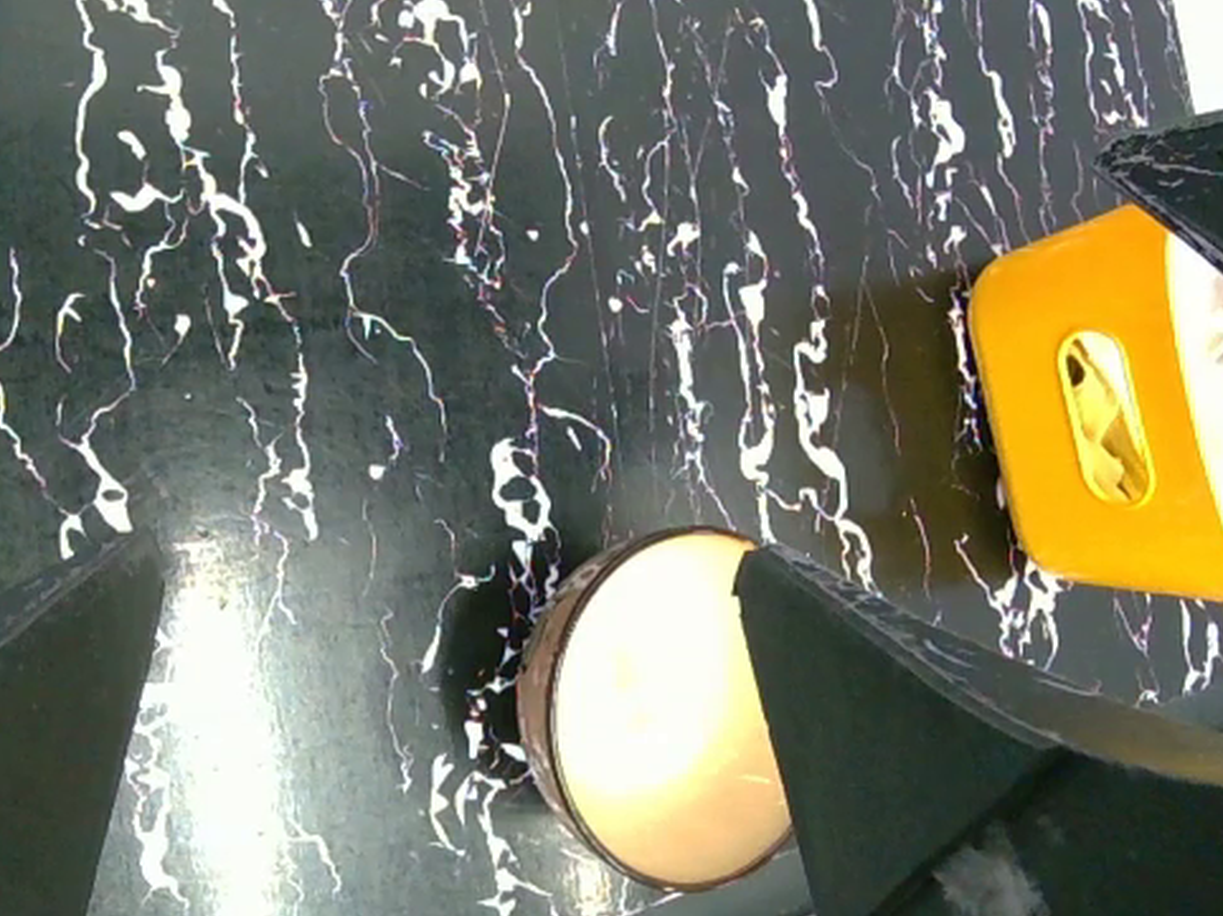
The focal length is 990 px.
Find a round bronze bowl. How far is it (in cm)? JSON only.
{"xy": [668, 714], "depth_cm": 40.9}
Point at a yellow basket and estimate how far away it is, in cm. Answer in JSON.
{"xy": [1112, 419], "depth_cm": 47.0}
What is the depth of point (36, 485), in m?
0.330
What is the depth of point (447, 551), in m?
0.392
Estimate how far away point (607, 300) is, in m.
0.439
